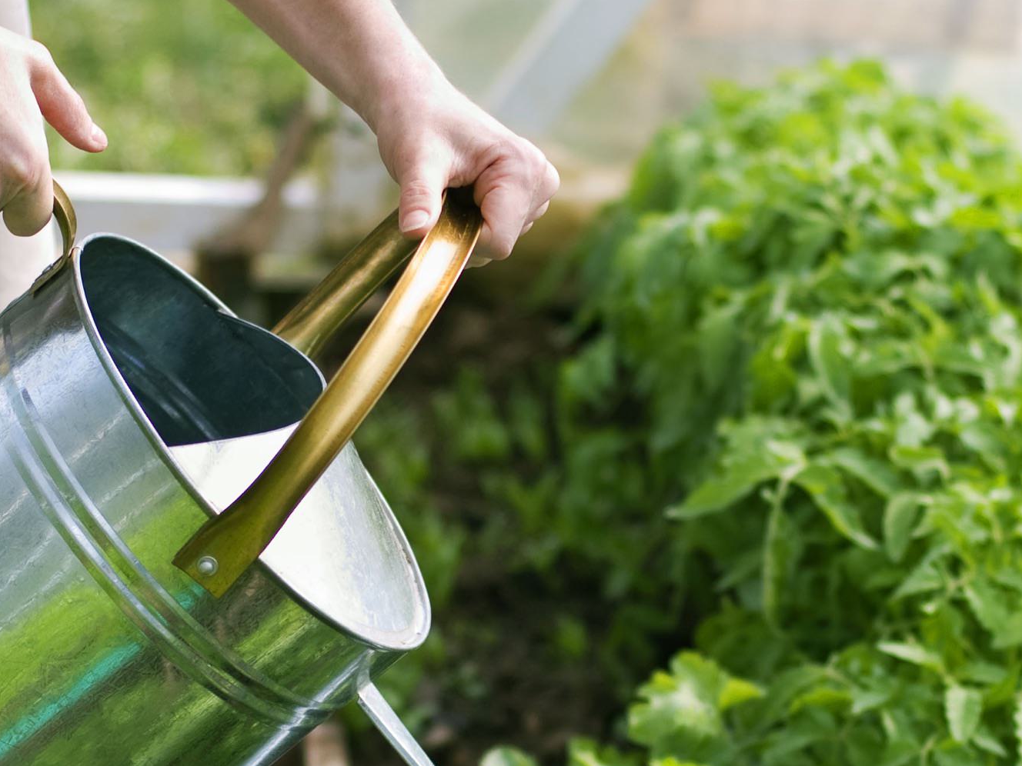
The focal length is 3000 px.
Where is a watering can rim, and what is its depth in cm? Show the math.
Position in the image: (219, 502)
Edges: (78, 241), (419, 644)
Size in the image = √((419 − 78)² + (644 − 241)²) = 528 px
True size ≈ 20.4 cm
Distance = focal length × true size / size in the image = 3000 × 20.4 / 528 = 115.9 cm
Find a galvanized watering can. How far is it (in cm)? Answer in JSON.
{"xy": [108, 631], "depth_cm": 110.1}
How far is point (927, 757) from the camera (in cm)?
152.1
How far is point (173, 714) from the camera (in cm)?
111.6
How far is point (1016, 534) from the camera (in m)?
1.61
